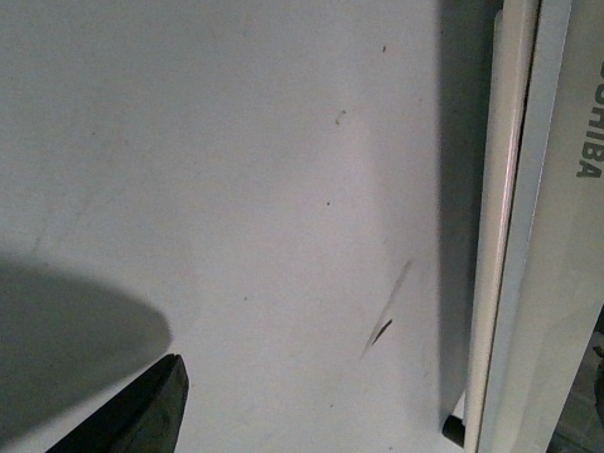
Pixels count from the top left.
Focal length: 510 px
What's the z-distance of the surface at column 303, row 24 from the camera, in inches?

Approximately 4.2 inches.

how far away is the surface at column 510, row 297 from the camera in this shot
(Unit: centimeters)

Approximately 18.2 centimeters.

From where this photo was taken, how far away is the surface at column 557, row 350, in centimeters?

Approximately 18.4 centimeters.

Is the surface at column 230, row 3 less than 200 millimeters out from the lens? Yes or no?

Yes.

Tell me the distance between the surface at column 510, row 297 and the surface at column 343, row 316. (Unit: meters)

Approximately 0.066 meters.

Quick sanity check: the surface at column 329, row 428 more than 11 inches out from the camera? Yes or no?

No.

